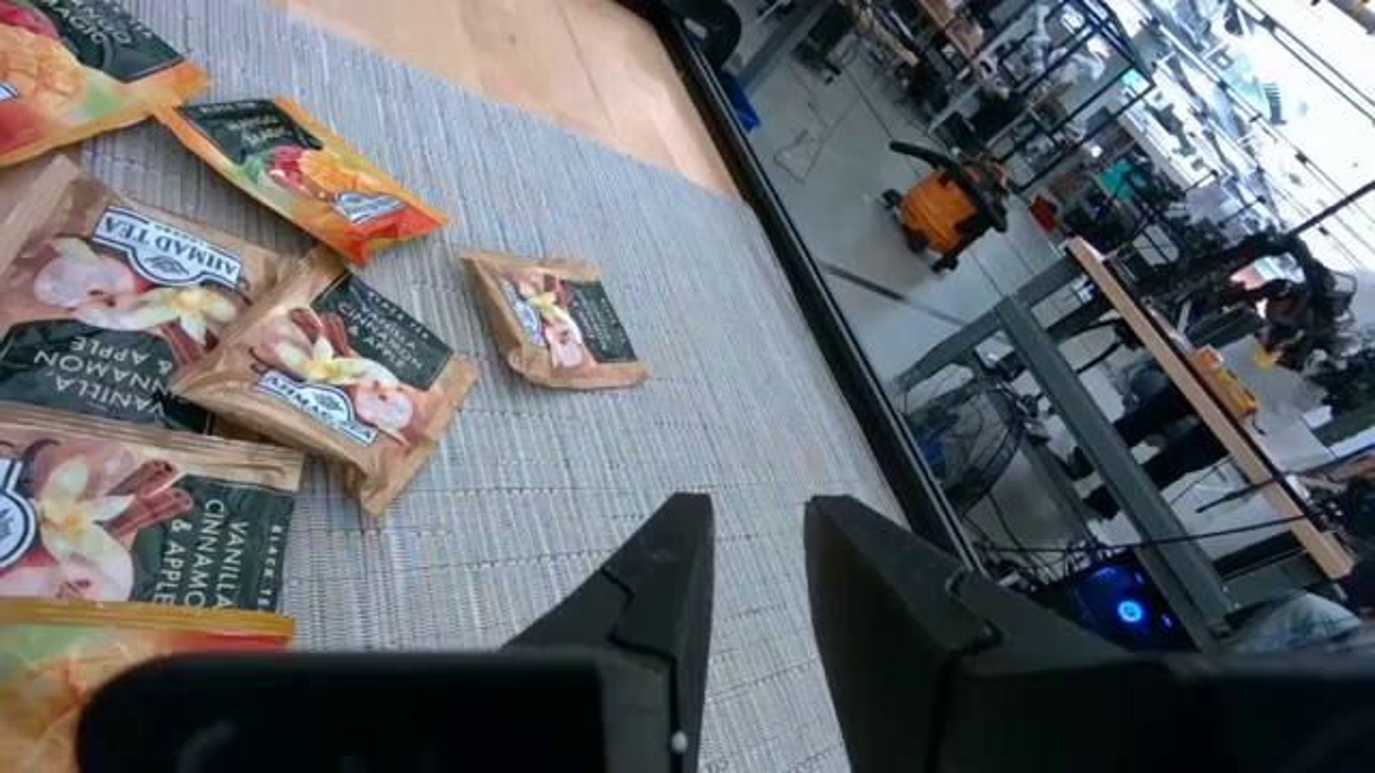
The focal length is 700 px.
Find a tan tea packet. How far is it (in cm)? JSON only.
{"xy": [331, 374], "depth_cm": 20.3}
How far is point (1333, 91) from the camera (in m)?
3.785
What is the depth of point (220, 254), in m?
0.199
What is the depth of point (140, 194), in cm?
20.3
